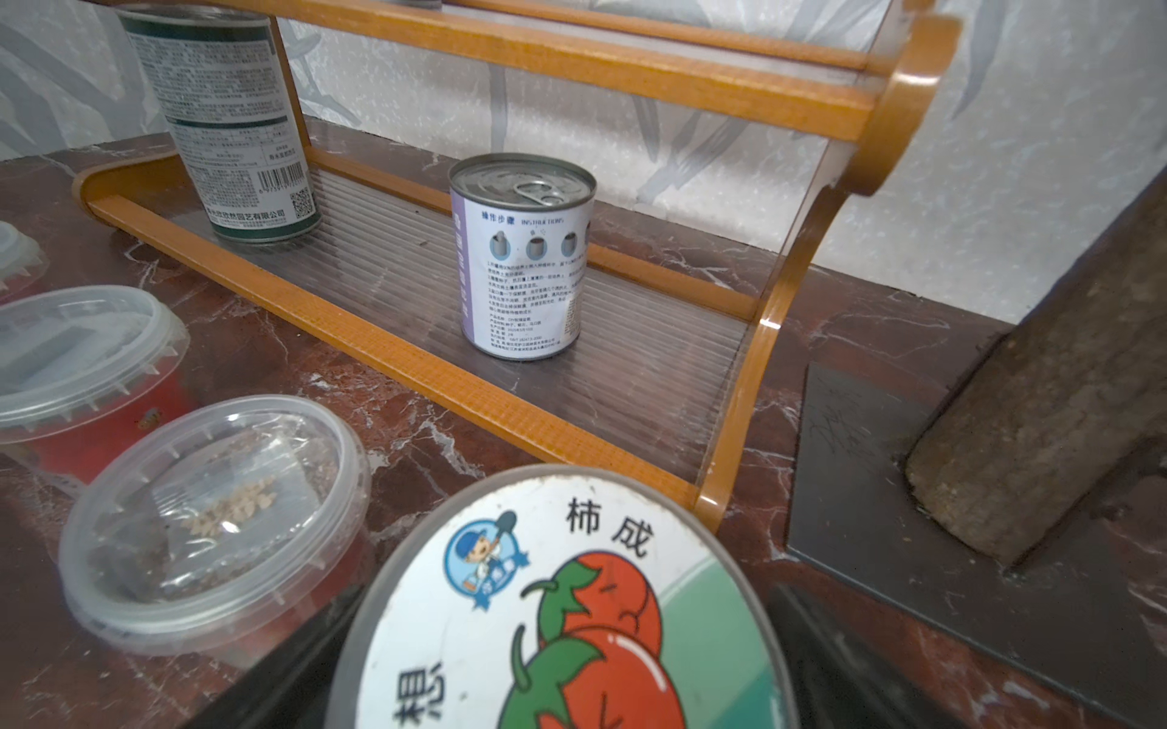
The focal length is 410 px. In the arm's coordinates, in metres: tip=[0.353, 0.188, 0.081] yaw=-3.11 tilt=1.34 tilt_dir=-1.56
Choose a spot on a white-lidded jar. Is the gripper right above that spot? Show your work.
White-lidded jar: at (216, 540)
Spot straight below the gripper: (572, 600)
Error right in the picture ≈ -0.097 m
Error up in the picture ≈ 0.016 m
Picture right, in the arm's axes = (cos(yaw), sin(yaw)) = (cos(-3.11), sin(-3.11)) = (-1.000, -0.032)
Picture up, in the arm's axes = (-sin(yaw), cos(yaw)) = (0.032, -1.000)
Move = error right * picture right + error up * picture up = -0.097 * (-1.000, -0.032) + 0.016 * (0.032, -1.000) = (0.098, -0.013) m
Target = tip + move = (0.353, 0.188) + (0.098, -0.013) = (0.451, 0.175) m
Distance to move = sqrt(0.098^2 + (-0.013)^2) = 0.099 m
Lined up (within 0.02 m)? 0.099 >= 0.02, so no
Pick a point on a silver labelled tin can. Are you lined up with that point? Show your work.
Silver labelled tin can: at (204, 49)
Spot straight below the gripper: (572, 600)
Error right in the picture ≈ -0.216 m
Error up in the picture ≈ 0.246 m
Picture right, in the arm's axes = (cos(yaw), sin(yaw)) = (cos(-3.11), sin(-3.11)) = (-1.000, -0.032)
Picture up, in the arm's axes = (-sin(yaw), cos(yaw)) = (0.032, -1.000)
Move = error right * picture right + error up * picture up = -0.216 * (-1.000, -0.032) + 0.246 * (0.032, -1.000) = (0.224, -0.239) m
Target = tip + move = (0.353, 0.188) + (0.224, -0.239) = (0.577, -0.051) m
Distance to move = sqrt(0.224^2 + (-0.239)^2) = 0.328 m
Lined up (within 0.02 m)? 0.328 >= 0.02, so no
